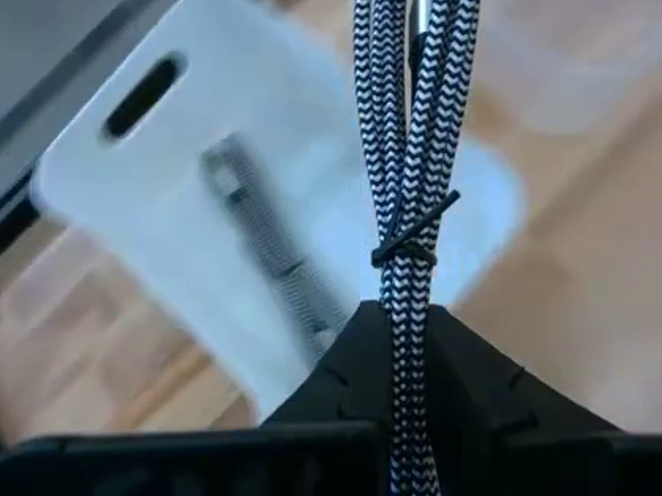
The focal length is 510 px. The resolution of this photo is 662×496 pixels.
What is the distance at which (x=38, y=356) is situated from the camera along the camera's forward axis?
321 millimetres

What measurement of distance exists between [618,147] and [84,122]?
0.276m

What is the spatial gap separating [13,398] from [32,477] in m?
0.337

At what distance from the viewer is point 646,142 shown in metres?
0.263

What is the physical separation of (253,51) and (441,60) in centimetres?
20.3

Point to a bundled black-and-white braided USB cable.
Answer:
(403, 124)

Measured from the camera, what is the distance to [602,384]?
0.244 metres

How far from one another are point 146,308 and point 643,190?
28.8 centimetres

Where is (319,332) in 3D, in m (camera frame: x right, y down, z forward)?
(-0.005, 0.043, 0.261)

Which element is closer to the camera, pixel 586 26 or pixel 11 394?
pixel 586 26

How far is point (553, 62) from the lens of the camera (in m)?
0.285

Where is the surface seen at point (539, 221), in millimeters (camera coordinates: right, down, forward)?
(112, -14, 268)

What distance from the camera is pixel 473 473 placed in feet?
0.220

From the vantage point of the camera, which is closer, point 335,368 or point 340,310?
point 335,368

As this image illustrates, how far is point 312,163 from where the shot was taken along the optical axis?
295 mm

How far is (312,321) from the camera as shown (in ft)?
0.845

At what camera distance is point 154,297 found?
31.1cm

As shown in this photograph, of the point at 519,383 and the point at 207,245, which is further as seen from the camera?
the point at 207,245
